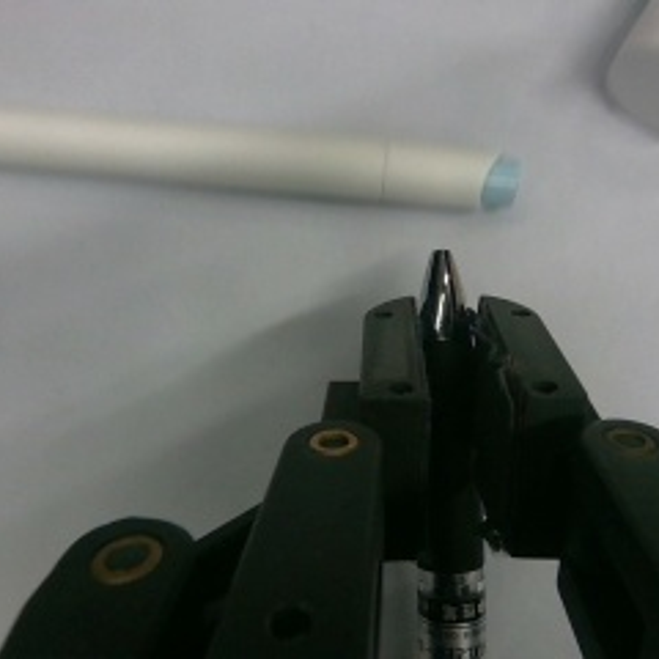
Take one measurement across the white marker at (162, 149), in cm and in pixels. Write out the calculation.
Actual size ~ 1.2 cm
Endpoints: (160, 181), (165, 121)
Apparent size = sqrt((165 - 160)**2 + (181 - 121)**2) = 60 px
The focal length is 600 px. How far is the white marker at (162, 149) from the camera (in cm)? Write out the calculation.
Depth = focal length * actual size / apparent size = 600 * 1.2 / 60 = 12.0 cm
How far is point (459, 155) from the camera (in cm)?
12.5
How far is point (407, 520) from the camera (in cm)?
7.8
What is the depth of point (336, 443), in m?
0.07
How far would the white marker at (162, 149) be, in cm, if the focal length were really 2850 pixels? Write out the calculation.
Depth = focal length * actual size / apparent size = 2850 * 1.2 / 60 = 57.0 cm
